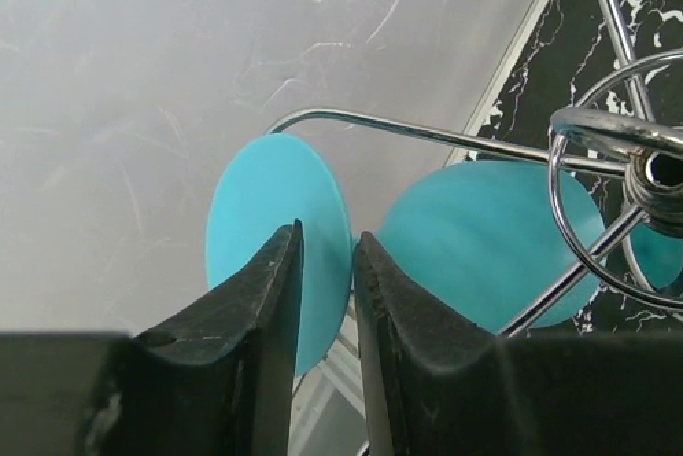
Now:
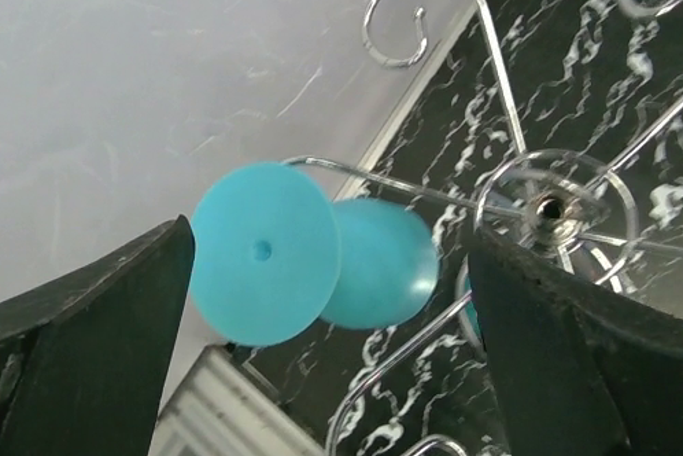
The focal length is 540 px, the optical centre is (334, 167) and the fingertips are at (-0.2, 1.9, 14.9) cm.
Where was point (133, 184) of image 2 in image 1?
[208, 146]
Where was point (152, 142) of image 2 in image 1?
[216, 97]
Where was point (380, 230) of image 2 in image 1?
[476, 191]
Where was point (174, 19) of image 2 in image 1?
out of view
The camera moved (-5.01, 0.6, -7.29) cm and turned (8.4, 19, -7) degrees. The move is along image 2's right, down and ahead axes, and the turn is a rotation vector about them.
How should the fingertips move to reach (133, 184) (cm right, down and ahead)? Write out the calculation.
In image 1: (208, 146)
Lens distortion: small
Corrected for the turn = (208, 146) rotated by (-8.4, -19, 7) degrees = (-7, 199)
Parallax in x = -7 − 133 = -140 px
Pixels from centre = -7 − 334 = -341 px
Depth = (focal length × move right − pixels from centre × move ahead) ÷ parallax = (540 × (-5.01) − (-341) × (-7.29)) ÷ (-140) = (-2705.4 − 2485.89) ÷ (-140) = -5191.29 ÷ (-140) = 37.1 cm
Right of the camera = (x − centre x) × depth ÷ focal length = (133 − 334) × 37.1 ÷ 540 = -13.8 cm
Down from the camera = (y − centre y) × depth ÷ focal length = (184 − 167) × 37.1 ÷ 540 = 1.2 cm
Offset = (right, down, depth) − fingertips = (-13.8, 1.2, 37.1) − (-0.2, 1.9, 14.9) = (-13.6, -0.7, 22.2) cm
Between the fingers? no
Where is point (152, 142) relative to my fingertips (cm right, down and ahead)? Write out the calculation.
In image 1: (216, 97)
Lens distortion: small
Corrected for the turn = (216, 97) rotated by (-8.4, -19, 7) degrees = (14, 145)
Parallax in x = 14 − 152 = -138 px
Pixels from centre = 14 − 334 = -320 px
Depth = (focal length × move right − pixels from centre × move ahead) ÷ parallax = (540 × (-5.01) − (-320) × (-7.29)) ÷ (-138) = (-2705.4 − 2332.8) ÷ (-138) = -5038.2 ÷ (-138) = 36.5 cm
Right of the camera = (x − centre x) × depth ÷ focal length = (152 − 334) × 36.5 ÷ 540 = -12.3 cm
Down from the camera = (y − centre y) × depth ÷ focal length = (142 − 167) × 36.5 ÷ 540 = -1.7 cm
Offset = (right, down, depth) − fingertips = (-12.3, -1.7, 36.5) − (-0.2, 1.9, 14.9) = (-12.1, -3.6, 21.6) cm
Between the fingers? no
